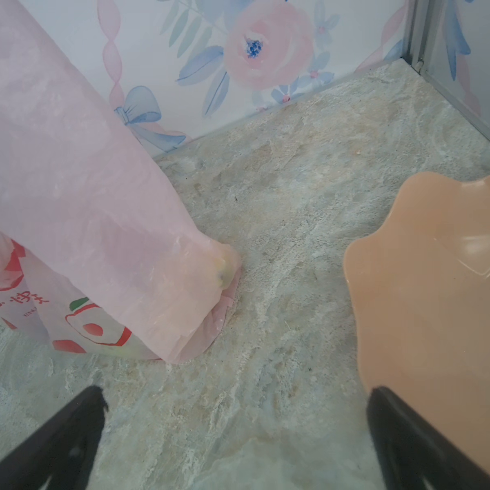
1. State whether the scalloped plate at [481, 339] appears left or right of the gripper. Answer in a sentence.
Horizontally, the scalloped plate is offset from the gripper to the right.
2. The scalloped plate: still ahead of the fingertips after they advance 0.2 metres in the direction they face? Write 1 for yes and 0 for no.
0
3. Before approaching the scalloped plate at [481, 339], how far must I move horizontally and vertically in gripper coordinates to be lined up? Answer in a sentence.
The alignment correction needed for the scalloped plate at [481, 339] in the gripper's own frame is 0.211 metres right and 0.084 metres down.
